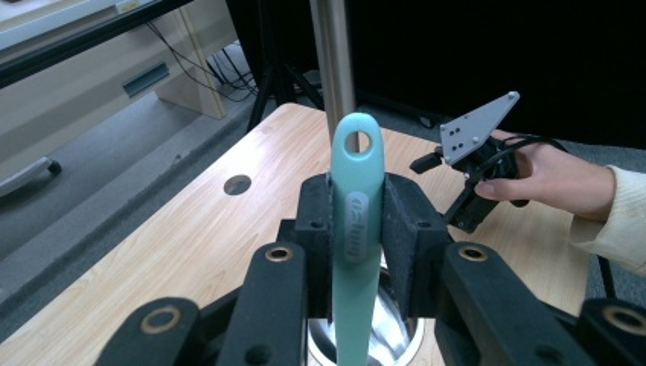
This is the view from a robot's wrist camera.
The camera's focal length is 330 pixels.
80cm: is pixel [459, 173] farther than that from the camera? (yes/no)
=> No.
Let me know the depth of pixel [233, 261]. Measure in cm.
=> 47.6cm.
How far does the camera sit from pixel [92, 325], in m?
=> 0.435m.
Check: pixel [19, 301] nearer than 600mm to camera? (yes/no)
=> No.
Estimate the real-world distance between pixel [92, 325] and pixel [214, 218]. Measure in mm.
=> 210mm.
